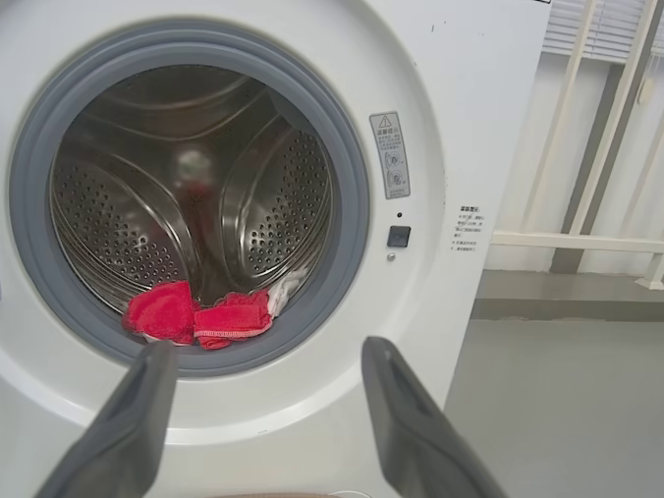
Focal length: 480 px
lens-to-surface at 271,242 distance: 0.9 m
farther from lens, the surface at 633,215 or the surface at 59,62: the surface at 633,215
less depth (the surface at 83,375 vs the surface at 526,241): the surface at 83,375
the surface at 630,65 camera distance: 1.6 m
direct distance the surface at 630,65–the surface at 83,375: 1.7 m
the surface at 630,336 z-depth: 1.6 m
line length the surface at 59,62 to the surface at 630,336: 1.7 m
